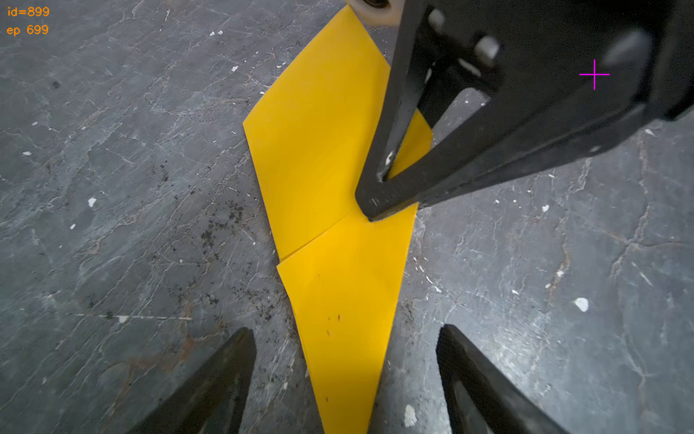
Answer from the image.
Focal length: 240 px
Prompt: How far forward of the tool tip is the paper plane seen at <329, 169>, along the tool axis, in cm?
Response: Roughly 5.8 cm.

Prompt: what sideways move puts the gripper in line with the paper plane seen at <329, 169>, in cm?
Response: Left: 0.7 cm.

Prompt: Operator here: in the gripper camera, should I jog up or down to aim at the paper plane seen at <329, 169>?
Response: Up.

